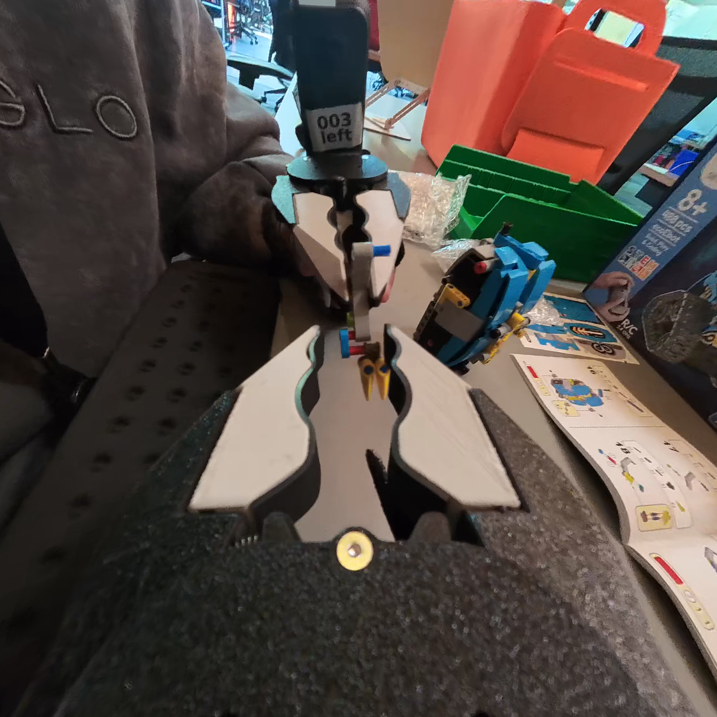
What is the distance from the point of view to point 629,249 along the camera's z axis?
1.330 ft

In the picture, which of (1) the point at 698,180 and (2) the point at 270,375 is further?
(1) the point at 698,180

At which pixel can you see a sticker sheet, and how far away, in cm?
(574, 337), 38.6 cm

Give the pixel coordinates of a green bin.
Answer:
[543, 201]

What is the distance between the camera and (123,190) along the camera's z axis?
0.200 metres

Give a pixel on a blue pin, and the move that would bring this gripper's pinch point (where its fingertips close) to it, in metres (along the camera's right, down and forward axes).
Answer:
(382, 250), offset (0.011, -0.032, -0.022)

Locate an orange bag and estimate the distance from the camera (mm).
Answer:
[543, 89], 469 mm

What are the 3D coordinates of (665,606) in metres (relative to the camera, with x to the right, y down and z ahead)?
(0.198, 0.160, 0.194)

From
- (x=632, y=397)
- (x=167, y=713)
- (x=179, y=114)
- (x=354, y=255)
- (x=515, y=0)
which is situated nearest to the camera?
(x=167, y=713)

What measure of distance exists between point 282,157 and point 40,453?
0.327 metres

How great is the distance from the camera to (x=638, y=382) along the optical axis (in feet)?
1.159

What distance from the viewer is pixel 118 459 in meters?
0.158

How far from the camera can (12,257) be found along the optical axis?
15.0 cm

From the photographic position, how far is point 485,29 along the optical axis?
1.743ft

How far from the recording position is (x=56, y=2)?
0.151 metres

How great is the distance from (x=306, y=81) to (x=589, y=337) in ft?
1.380

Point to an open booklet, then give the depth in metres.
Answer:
(620, 446), 0.258 metres

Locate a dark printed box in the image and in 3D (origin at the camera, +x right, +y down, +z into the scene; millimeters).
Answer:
(667, 271), at (374, -105, 364)

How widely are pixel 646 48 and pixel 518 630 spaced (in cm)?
80.7

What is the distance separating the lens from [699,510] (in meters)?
0.233

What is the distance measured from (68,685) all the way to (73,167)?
24.0 cm

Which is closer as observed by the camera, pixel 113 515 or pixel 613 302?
pixel 113 515

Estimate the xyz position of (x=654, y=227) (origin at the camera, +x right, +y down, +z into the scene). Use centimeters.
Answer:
(37.0, -16.4, 37.6)
